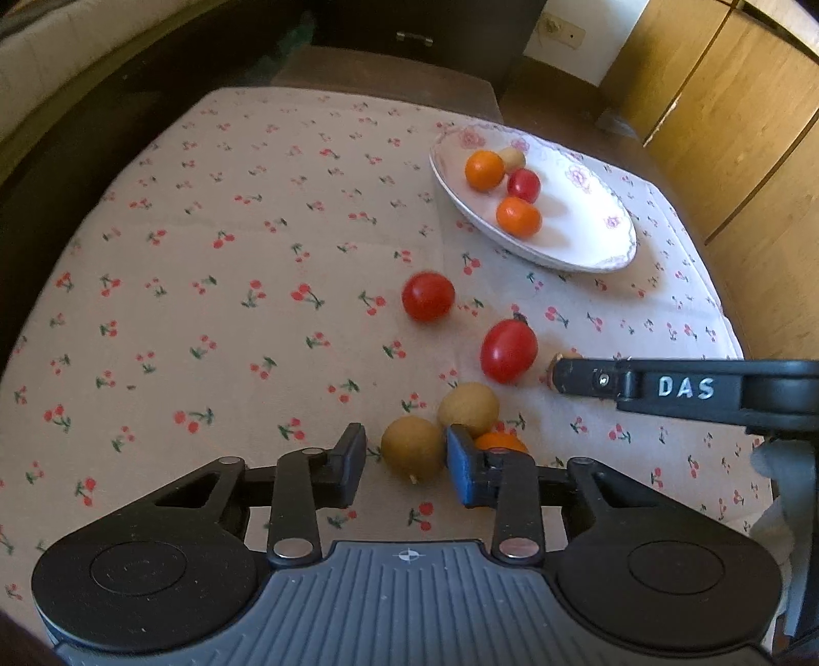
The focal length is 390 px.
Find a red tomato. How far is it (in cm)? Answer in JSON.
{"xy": [428, 297], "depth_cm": 20.0}
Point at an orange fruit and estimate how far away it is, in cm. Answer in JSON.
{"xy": [485, 169], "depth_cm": 26.9}
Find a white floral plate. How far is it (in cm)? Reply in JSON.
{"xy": [587, 232], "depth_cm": 29.6}
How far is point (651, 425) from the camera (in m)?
0.222
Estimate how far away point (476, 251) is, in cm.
25.8
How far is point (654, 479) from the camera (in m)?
0.201
